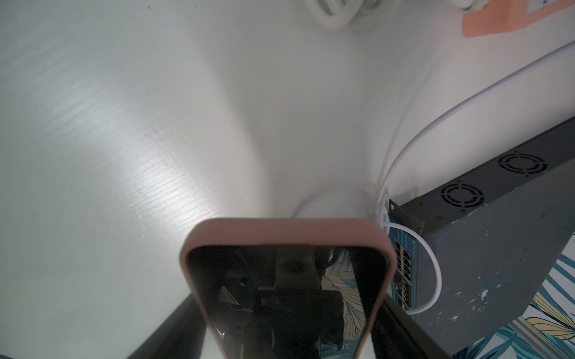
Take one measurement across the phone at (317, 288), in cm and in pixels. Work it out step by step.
Actual size: about 7.1 cm
Opposite edges: (190, 288), (387, 288)
Apparent size = 387 - 190 = 197 px
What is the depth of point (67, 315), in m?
0.176
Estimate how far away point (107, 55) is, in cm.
11.1
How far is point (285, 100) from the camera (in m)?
0.148
